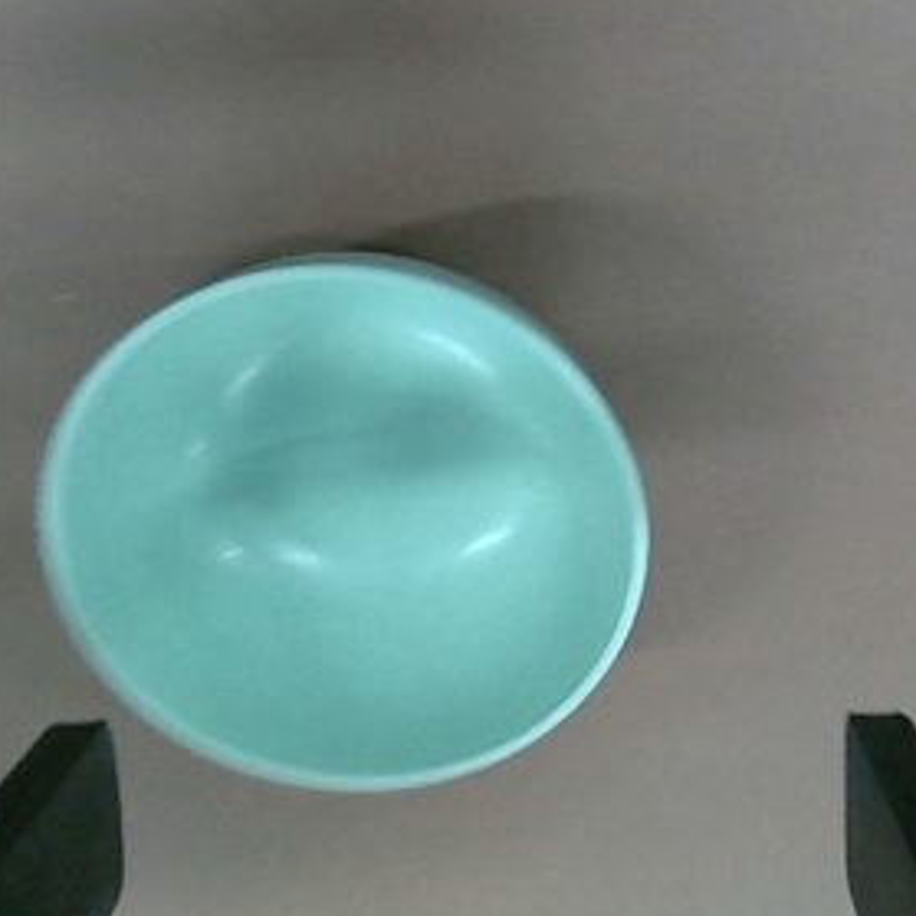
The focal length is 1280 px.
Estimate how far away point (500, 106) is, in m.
0.298
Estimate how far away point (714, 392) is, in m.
0.323
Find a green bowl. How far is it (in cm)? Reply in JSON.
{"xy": [343, 503], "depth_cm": 32.2}
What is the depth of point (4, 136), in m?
0.301
